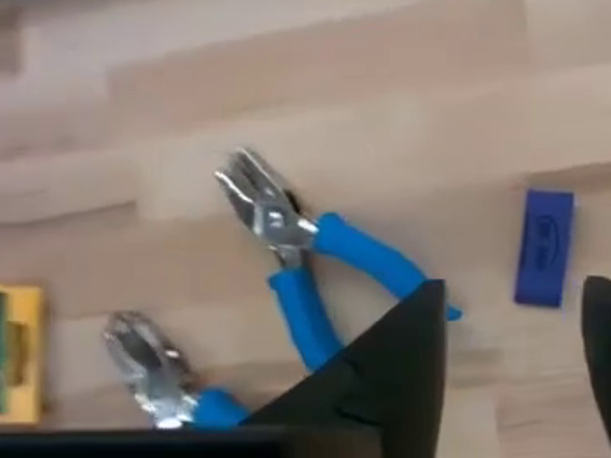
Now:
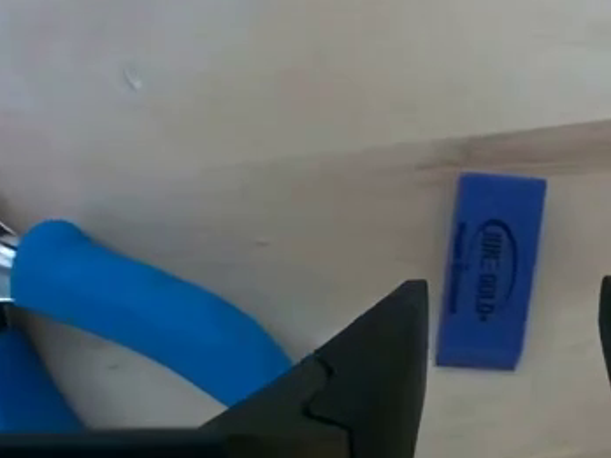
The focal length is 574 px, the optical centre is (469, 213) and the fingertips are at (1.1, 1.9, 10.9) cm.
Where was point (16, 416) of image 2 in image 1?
[306, 306]
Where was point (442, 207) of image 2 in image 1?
[519, 208]
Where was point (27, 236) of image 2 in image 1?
[320, 220]
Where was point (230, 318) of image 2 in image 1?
[403, 264]
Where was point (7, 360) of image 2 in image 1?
[305, 278]
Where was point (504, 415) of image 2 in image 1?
[555, 338]
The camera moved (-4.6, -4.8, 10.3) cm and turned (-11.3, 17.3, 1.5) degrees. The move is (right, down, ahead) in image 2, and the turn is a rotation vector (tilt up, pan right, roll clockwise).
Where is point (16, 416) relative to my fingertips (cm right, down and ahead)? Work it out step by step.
Match in image 1: (306, 306)
Lens distortion: small
With the camera's turn undone = (306, 306) rotated by (11.3, -17.3, -1.5) degrees = (99, 204)
Parallax in y = 204 − 416 = -212 px
Pixels from centre = 204 − 213 = -9 px
Depth = (focal length × move down − pixels from centre × move ahead) ÷ parallax = (574 × (-4.8) − (-9) × 10.3) ÷ (-212) = (-2755.2 − (-92.7)) ÷ (-212) = -2662.5 ÷ (-212) = 12.6 cm
Right of the camera ≈ -10.1 cm
Down from the camera ≈ 4.5 cm
From the fingertips = (right, down, depth) − fingertips = (-10.1, 4.5, 12.6) − (1.1, 1.9, 10.9) = (-11.2, 2.6, 1.7) cm
Is that point where the fingertips would close? no
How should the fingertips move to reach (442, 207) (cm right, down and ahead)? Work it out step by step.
Match in image 1: (519, 208)
Lens distortion: small
With the camera's turn undone = (519, 208) rotated by (11.3, -17.3, -1.5) degrees = (341, 92)
Parallax in y = 92 − 207 = -115 px
Pixels from centre = 92 − 213 = -121 px
Depth = (focal length × move down − pixels from centre × move ahead) ÷ parallax = (574 × (-4.8) − (-121) × 10.3) ÷ (-115) = (-2755.2 − (-1246.3)) ÷ (-115) = -1508.9 ÷ (-115) = 13.1 cm
Right of the camera = (x − centre x) × depth ÷ focal length = (442 − 469) × 13.1 ÷ 574 = -0.6 cm
Down from the camera = (y − centre y) × depth ÷ focal length = (207 − 213) × 13.1 ÷ 574 = -0.1 cm
From the fingertips = (right, down, depth) − fingertips = (-0.6, -0.1, 13.1) − (1.1, 1.9, 10.9) = (-1.7, -2.0, 2.2) cm
Is that point where the fingertips would close? no
